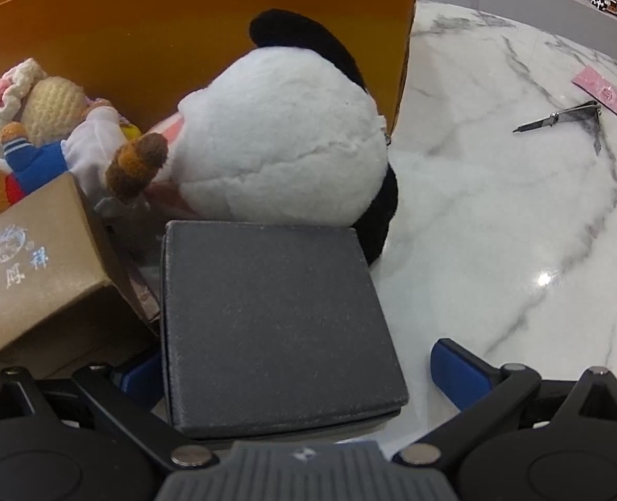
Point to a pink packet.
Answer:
(609, 93)

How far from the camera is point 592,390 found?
7.0 centimetres

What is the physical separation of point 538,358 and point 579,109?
0.218 m

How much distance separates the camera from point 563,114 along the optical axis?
22.6 centimetres

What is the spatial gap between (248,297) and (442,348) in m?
0.064

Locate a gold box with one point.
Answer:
(33, 275)

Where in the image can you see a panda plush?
[283, 145]

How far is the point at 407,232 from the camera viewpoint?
16.5 cm

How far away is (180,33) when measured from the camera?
16.5cm

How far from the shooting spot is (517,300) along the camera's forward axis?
0.152m

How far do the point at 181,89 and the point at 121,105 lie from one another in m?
0.038

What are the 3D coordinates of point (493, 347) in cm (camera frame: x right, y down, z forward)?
(7.6, 4.0, 14.1)

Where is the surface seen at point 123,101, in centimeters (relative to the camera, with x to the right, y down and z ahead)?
(-10.7, -8.6, 19.2)

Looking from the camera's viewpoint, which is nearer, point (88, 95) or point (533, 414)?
point (533, 414)

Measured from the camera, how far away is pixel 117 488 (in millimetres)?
46

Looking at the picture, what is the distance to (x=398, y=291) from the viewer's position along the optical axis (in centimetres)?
15.2

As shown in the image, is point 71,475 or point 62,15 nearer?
point 71,475

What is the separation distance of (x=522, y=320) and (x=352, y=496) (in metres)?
0.132

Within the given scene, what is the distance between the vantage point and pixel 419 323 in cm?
14.6

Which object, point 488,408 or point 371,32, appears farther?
point 371,32

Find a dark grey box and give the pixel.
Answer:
(277, 326)
